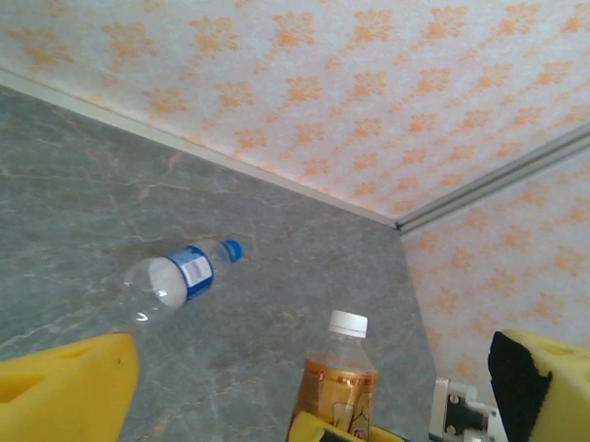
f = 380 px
In 3D, how far are the fingertips from the blue cap at (231, 247)? [millimeters] A rough figure will do.
401 mm
distance left right from fingers to the white cap at (351, 324)? [millimeters] A rough figure will do.
right 31 mm
in gripper frame, up/down to the bottle at (335, 391)? [millimeters] A rough figure will do.
down 164 mm
sideways offset the blue label at (192, 264) vs gripper
[millimeters] A rough figure will do.
left 127 mm
left/right distance from the fingertips to the bottle at (335, 391)
[millimeters] A rough figure will do.
right 18 mm
How far ahead along the tool axis is the blue label at (192, 264) from the TCP? [millimeters] A rough figure will do.
271 mm
